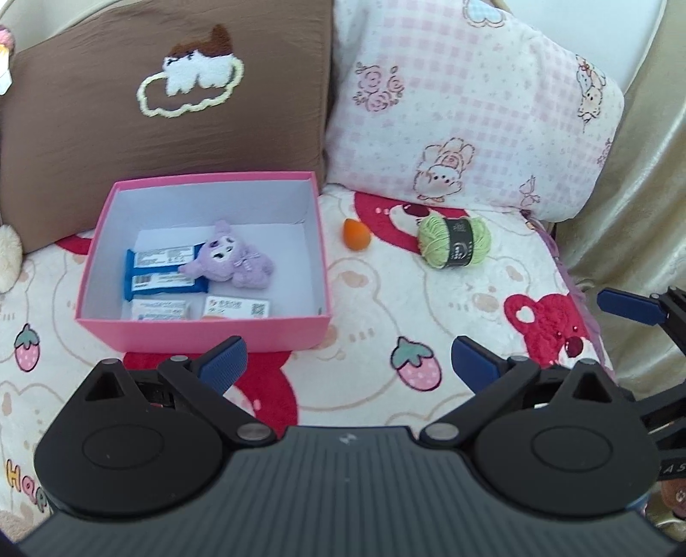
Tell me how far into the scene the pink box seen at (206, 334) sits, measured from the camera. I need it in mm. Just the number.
308
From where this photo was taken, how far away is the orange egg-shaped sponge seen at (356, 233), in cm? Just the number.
47.4
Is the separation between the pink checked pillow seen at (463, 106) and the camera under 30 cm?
No
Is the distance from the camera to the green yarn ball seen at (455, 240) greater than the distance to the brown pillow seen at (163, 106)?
Yes
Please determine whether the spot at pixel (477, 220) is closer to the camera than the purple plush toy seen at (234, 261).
No
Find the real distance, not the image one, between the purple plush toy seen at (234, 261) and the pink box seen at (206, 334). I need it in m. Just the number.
0.120
